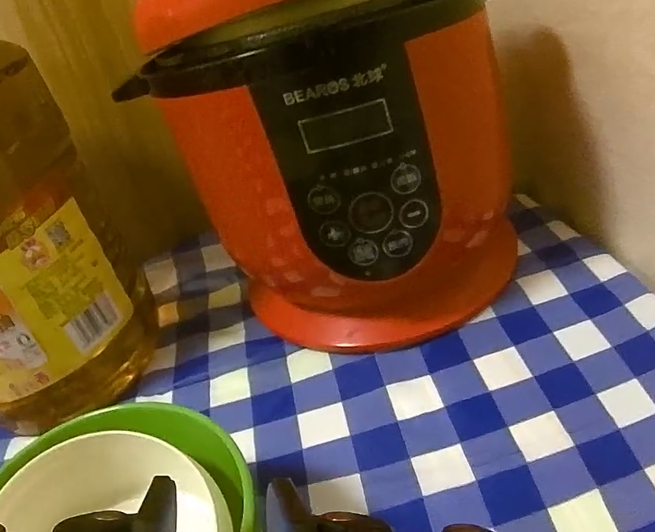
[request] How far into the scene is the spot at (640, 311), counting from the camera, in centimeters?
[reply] Approx. 32.1 cm.
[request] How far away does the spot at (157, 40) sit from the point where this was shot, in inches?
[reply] Approx. 11.7 in.
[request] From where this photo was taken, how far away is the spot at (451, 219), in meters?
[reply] Approx. 0.310 m.
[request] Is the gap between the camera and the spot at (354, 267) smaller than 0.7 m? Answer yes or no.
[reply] Yes.
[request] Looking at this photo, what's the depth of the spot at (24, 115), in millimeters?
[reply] Approx. 306 mm.
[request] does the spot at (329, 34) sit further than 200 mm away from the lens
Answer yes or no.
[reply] Yes.
